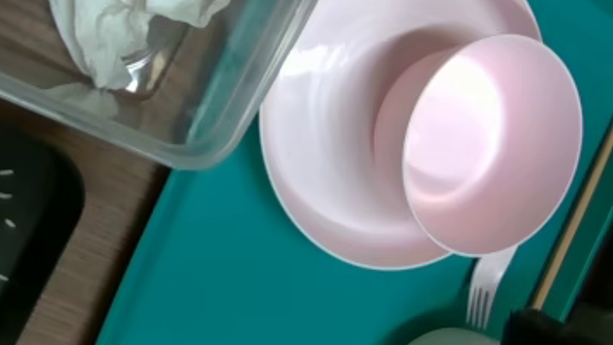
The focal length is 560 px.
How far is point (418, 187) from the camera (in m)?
0.338
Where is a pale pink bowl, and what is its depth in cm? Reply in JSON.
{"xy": [481, 110], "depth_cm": 34.2}
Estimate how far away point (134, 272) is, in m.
0.293
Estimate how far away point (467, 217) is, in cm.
33.4
